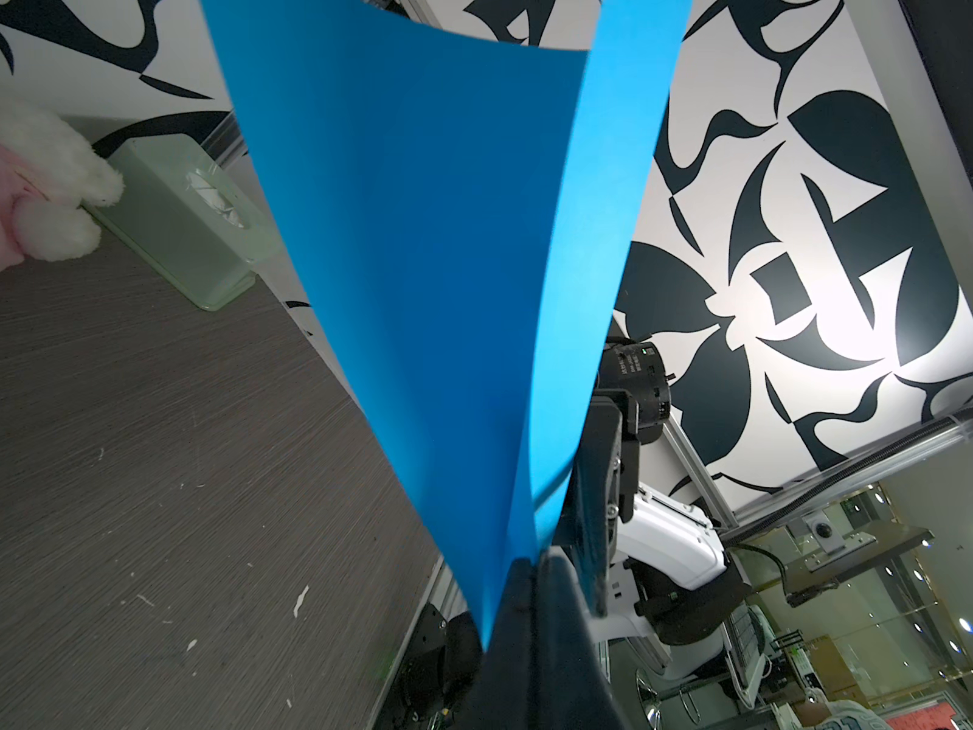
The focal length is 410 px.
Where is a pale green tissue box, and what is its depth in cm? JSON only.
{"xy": [182, 216], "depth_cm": 51.7}
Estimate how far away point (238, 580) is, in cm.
44.5
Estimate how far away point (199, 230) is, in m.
0.53
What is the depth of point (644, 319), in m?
0.70
